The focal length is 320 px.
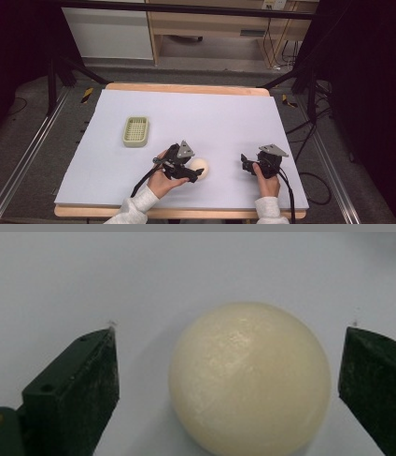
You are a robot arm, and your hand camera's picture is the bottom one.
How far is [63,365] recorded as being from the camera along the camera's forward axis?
7.8 centimetres

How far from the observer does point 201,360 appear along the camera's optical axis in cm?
12.6

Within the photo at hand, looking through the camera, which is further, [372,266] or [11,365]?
[372,266]

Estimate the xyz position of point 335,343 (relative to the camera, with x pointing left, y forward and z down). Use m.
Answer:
(-0.074, 0.171, 0.000)

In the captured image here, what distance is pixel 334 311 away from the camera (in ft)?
0.590

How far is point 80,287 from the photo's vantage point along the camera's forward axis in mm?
183

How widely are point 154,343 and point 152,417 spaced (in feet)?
0.128

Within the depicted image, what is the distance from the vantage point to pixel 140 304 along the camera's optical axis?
179 millimetres

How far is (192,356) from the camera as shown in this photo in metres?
0.128

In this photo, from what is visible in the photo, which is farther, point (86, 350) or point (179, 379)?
point (179, 379)

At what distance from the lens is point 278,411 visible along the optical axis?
0.118 m

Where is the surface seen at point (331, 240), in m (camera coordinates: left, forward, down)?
(-0.088, 0.205, -0.069)

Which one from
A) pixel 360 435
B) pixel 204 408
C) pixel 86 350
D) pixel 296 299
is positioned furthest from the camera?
pixel 296 299

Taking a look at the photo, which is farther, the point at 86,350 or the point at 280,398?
the point at 280,398

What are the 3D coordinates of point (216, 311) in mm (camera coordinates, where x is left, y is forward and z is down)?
(-8, 139, -15)

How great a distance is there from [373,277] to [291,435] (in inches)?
5.05

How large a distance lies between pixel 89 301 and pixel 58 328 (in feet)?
0.075

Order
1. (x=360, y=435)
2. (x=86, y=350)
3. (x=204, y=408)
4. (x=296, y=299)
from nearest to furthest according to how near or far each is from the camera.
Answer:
(x=86, y=350) → (x=204, y=408) → (x=360, y=435) → (x=296, y=299)

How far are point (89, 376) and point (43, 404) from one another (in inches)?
0.59

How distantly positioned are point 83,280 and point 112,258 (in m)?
0.023

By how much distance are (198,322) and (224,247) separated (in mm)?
83

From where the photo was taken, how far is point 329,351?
0.553 feet

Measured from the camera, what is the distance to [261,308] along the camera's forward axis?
139mm
